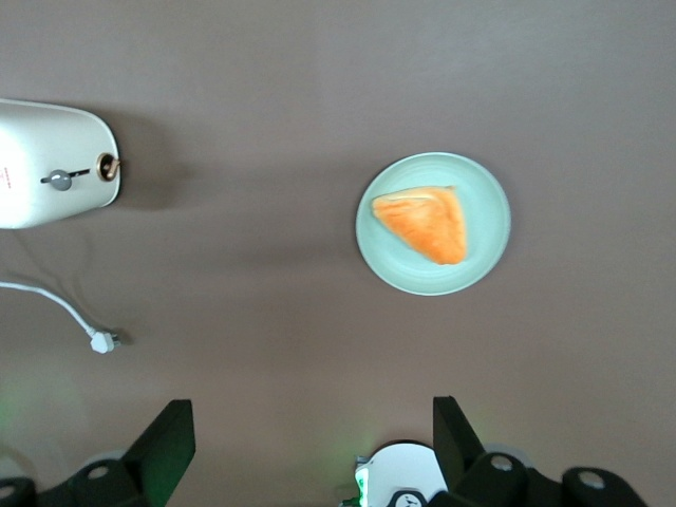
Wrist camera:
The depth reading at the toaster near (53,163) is 46.3cm.
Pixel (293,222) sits 58.4cm from the camera.
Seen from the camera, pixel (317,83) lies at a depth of 51.7cm.
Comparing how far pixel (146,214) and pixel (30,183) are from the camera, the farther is pixel (146,214).
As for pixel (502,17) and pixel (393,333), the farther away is pixel (393,333).
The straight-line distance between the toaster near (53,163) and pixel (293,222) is 29.4cm.
